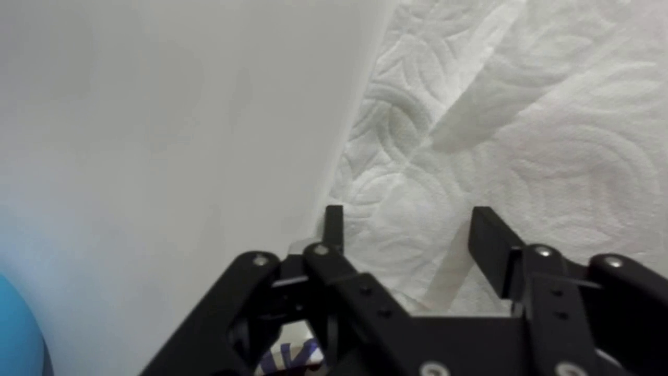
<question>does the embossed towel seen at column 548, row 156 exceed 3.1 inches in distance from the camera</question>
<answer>Yes.</answer>
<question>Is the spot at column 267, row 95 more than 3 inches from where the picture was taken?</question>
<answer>Yes.</answer>
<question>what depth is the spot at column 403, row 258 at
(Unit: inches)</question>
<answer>7.2 inches.</answer>
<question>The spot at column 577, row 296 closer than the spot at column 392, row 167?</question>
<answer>Yes.</answer>
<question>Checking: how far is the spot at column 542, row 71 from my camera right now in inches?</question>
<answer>6.2 inches.</answer>
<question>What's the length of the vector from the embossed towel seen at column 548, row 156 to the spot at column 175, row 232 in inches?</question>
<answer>6.7 inches.</answer>
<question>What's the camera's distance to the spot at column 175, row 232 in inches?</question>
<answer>6.7 inches.</answer>
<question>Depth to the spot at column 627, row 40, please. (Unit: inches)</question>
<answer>6.1 inches.</answer>
